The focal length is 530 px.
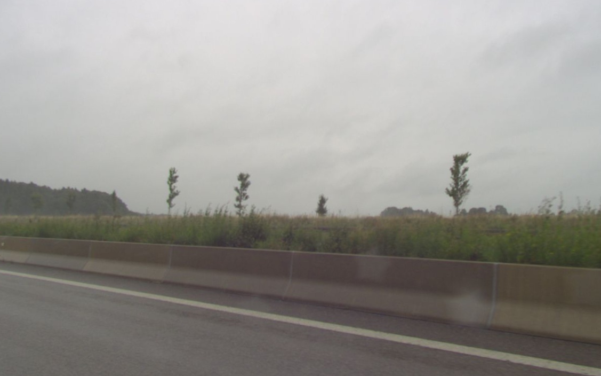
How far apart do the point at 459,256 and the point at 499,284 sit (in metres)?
1.09

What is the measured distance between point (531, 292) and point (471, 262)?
85 centimetres

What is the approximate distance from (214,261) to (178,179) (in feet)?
146

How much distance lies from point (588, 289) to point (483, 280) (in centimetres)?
121

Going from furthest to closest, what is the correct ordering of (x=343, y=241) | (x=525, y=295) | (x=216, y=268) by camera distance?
(x=216, y=268) → (x=343, y=241) → (x=525, y=295)

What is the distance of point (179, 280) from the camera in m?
10.6

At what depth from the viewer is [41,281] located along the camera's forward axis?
12.2 m

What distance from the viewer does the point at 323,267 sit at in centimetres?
859

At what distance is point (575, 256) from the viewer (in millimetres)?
6349

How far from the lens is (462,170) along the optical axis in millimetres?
33578

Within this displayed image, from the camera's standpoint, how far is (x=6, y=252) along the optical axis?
1714cm

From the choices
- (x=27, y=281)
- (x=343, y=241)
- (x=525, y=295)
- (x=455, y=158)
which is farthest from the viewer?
(x=455, y=158)

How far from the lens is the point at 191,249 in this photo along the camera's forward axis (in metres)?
10.9

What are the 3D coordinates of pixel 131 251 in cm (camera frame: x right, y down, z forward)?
(-391, 142, 1230)

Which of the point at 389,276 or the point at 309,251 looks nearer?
the point at 389,276

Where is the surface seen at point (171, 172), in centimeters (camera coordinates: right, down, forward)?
(-1292, -150, 5346)

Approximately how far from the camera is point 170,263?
442 inches

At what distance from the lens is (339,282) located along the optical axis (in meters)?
8.29

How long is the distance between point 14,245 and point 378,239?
42.8ft

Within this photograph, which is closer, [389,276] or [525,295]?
[525,295]

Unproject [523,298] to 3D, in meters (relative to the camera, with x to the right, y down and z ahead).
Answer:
(2.73, 1.31, 6.45)

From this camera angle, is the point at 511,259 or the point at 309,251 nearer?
the point at 511,259

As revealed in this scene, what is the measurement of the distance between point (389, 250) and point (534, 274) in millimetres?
2380
